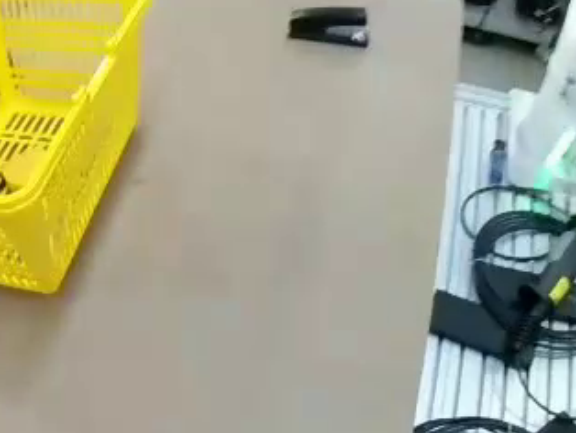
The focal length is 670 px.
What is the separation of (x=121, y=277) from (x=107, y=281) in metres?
0.016

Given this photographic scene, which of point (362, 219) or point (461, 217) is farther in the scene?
point (461, 217)

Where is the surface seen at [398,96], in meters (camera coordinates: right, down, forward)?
(0.151, -0.165, 0.888)

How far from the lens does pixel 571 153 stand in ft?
3.163

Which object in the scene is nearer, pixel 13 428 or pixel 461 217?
pixel 13 428

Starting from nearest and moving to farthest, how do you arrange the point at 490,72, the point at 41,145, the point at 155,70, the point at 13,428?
the point at 13,428 < the point at 41,145 < the point at 155,70 < the point at 490,72

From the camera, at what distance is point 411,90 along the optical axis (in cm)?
90.0

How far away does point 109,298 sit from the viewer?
66.2 cm

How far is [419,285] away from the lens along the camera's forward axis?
2.267 feet

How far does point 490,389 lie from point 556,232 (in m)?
0.293

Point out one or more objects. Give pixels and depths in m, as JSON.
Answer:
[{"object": "table", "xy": [288, 272], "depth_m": 0.693}]

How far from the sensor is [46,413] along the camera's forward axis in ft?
1.890

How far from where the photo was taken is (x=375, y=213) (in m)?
0.750

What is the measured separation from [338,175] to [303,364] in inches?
9.97

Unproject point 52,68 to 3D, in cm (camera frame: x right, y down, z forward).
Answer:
(-29.6, -19.1, 79.2)

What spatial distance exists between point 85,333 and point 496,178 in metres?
0.662

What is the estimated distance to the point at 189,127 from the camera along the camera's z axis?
32.67 inches

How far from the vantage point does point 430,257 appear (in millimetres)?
715
